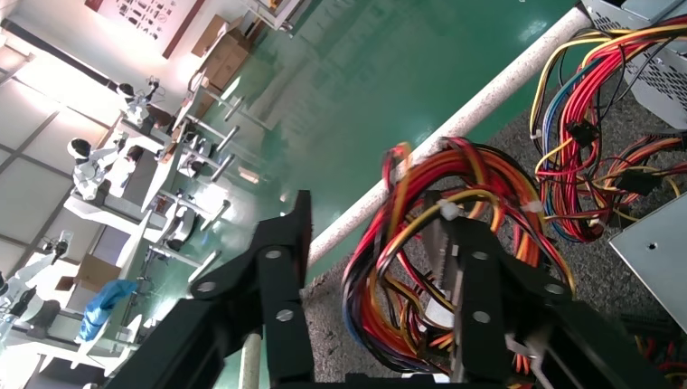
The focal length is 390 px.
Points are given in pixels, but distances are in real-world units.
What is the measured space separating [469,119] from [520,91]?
0.265 feet

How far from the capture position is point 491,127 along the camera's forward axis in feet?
1.627

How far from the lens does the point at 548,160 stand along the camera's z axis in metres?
0.287

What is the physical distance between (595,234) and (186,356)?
0.312m

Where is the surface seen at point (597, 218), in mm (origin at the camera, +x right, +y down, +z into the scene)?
(194, 18, 295)

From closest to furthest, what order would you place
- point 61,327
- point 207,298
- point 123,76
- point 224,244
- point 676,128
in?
point 207,298 < point 676,128 < point 61,327 < point 224,244 < point 123,76

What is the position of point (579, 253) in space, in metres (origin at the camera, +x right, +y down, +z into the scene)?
(0.214, 0.054, 0.352)

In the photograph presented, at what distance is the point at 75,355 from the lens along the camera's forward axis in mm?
2813

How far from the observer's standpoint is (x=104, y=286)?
2.603 m

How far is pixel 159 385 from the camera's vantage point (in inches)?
2.99

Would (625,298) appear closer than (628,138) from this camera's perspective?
Yes

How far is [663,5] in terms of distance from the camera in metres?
0.247

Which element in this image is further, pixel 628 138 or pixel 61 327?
pixel 61 327

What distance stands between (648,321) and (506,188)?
22.2 centimetres

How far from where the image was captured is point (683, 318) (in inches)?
6.80

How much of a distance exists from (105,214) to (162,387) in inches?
171.54

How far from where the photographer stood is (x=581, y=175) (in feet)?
0.937

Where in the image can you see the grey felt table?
(343,323)
